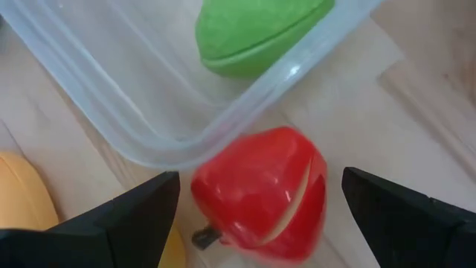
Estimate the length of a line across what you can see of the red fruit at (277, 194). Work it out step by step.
Physical span: about 5.4 cm
Opposite edges: (192, 193), (325, 196)
Span in the image = sqrt((325 - 192)^2 + (196 - 193)^2) = 133 px
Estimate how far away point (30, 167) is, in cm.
14.9
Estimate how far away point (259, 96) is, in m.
0.07
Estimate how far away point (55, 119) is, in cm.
15.9
